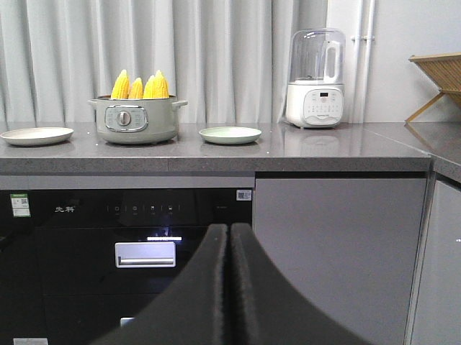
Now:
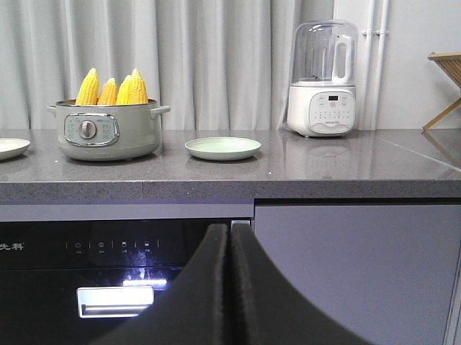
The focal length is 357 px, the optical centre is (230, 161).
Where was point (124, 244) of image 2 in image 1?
[152, 207]
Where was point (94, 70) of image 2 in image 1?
[124, 71]
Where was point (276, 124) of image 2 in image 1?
[276, 118]
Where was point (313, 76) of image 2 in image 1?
[308, 76]
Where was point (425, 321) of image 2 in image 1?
[394, 275]
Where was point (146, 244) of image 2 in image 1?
[170, 208]
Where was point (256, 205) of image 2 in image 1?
[256, 178]
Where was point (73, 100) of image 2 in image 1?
[109, 96]
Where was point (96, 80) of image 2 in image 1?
[127, 79]
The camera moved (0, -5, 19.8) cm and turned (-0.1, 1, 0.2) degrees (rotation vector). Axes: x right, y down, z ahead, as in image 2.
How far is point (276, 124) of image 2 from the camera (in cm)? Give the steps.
In image 1: (276, 118)
Lens distortion: small
With the camera's turn undone = (276, 118) rotated by (0.1, -1, -0.2) degrees = (270, 117)
Shift in y = 117 - 124 = -7 px, too small to triangulate
Estimated depth: about 133.0 cm
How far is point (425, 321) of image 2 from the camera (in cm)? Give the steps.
In image 1: (394, 275)
Lens distortion: small
With the camera's turn undone = (394, 275) rotated by (0.1, -1, -0.2) degrees = (387, 273)
Shift in y = 273 - 321 = -48 px
Pixels from centre = 273 - 161 = 112 px
Depth = (focal length * move down - pixels from centre * move ahead) / shift = (357 * (-5) - 112 * 19.8) / (-48) = (-1785 - 2217.6) / (-48) = -4002.6 / (-48) = 83.4 cm
